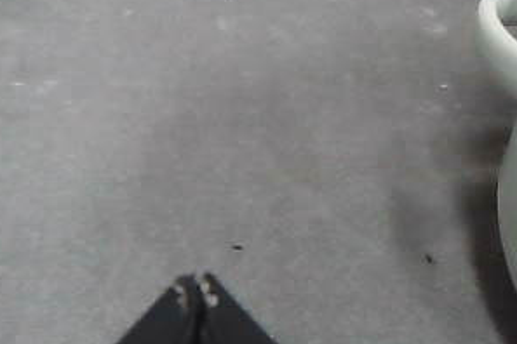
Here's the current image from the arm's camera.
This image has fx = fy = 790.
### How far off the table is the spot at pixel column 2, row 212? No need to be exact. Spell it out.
Zero centimetres.

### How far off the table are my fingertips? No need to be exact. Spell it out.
Eleven centimetres.

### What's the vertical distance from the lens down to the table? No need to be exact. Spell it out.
Twenty-one centimetres.

